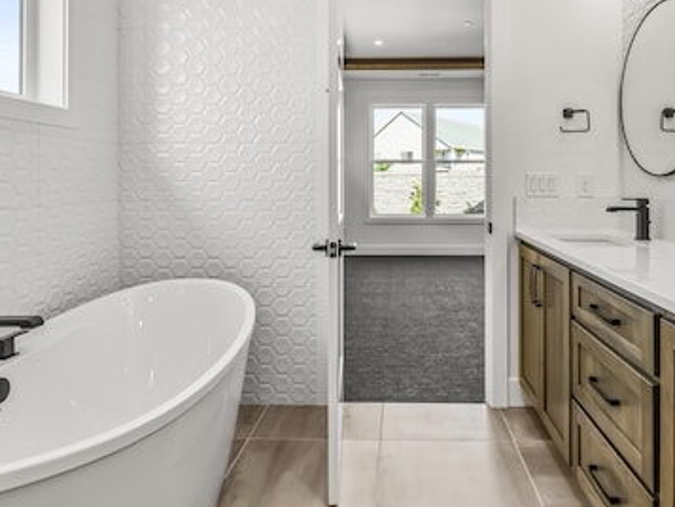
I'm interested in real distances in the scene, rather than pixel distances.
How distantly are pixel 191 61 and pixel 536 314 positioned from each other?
6.86ft

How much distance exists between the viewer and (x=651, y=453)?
1.26 meters

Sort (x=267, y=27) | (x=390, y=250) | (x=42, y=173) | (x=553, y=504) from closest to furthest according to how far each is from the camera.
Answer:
1. (x=553, y=504)
2. (x=42, y=173)
3. (x=267, y=27)
4. (x=390, y=250)

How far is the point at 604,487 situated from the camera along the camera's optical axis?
1.59m

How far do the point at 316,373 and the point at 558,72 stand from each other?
6.47ft

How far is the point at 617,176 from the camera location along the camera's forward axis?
2479 mm

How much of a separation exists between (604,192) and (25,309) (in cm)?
256

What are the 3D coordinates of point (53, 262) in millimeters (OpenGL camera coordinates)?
(-1135, -17, -2337)

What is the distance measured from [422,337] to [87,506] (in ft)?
9.57

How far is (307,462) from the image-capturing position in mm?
2290

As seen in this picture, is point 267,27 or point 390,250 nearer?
point 267,27

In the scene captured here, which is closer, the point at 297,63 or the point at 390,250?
the point at 297,63

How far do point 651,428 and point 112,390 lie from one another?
6.22 ft

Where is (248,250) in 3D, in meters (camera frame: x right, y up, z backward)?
(-0.44, 0.03, -2.82)

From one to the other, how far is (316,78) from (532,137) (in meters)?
1.14

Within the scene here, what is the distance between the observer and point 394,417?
2641mm

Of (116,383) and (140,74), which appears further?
(140,74)

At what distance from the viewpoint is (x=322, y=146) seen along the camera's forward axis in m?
2.68

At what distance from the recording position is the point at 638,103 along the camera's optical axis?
2.21 m

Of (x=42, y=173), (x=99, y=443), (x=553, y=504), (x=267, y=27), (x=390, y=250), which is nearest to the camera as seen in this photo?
(x=99, y=443)

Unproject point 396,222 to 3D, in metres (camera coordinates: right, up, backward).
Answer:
(0.91, 0.49, -7.86)

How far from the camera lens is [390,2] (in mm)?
4742

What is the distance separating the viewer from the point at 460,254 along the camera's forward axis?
306 inches
